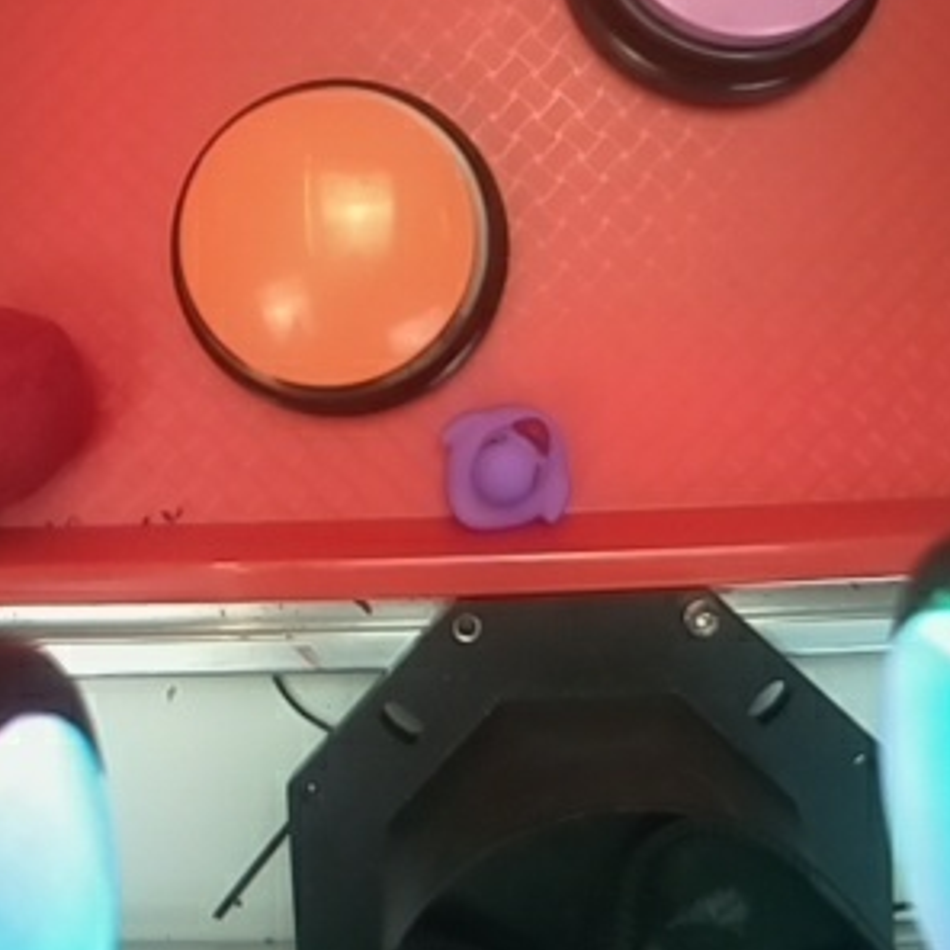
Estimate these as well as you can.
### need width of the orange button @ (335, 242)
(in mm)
81 mm

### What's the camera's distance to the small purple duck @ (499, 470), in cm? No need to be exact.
27 cm

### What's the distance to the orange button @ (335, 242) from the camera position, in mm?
254 mm

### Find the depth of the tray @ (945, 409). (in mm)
286 mm

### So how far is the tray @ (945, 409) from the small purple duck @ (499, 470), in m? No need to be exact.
0.12 m

